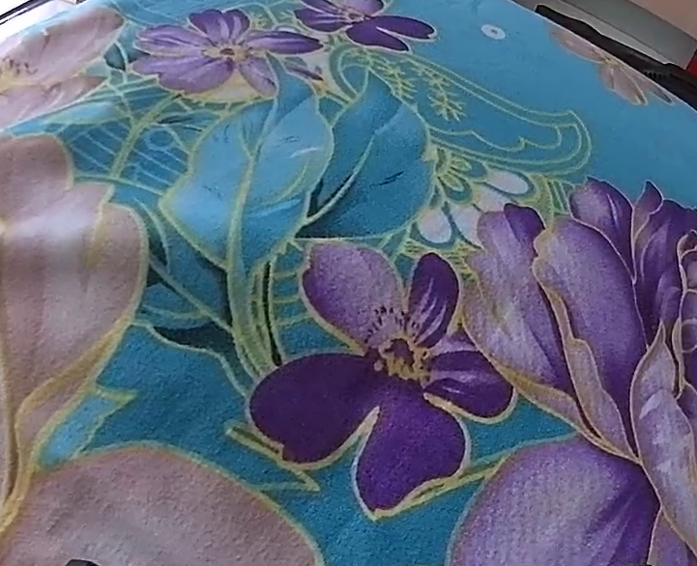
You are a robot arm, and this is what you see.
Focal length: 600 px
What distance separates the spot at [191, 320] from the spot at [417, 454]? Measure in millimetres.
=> Approximately 65 millimetres.
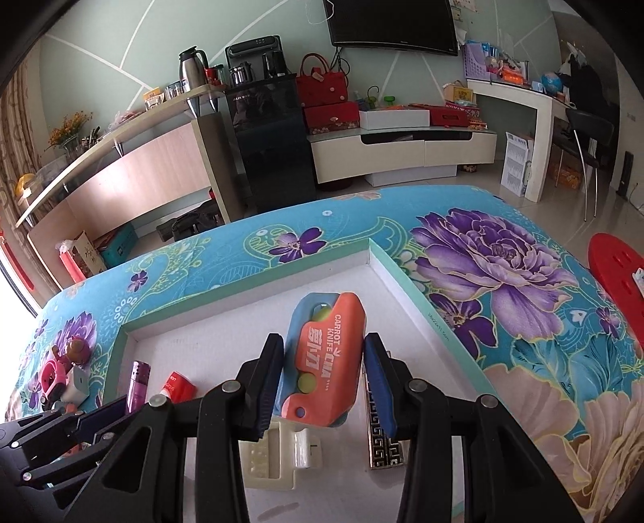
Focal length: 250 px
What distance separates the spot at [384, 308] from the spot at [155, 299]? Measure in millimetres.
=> Approximately 272 millimetres.
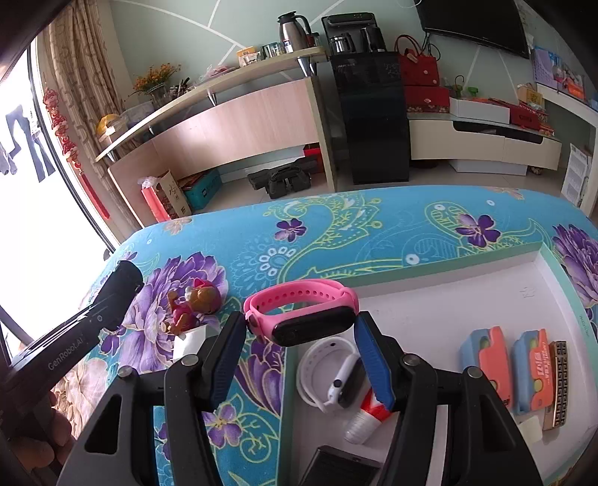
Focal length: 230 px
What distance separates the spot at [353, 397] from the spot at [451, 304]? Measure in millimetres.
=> Approximately 122 millimetres.
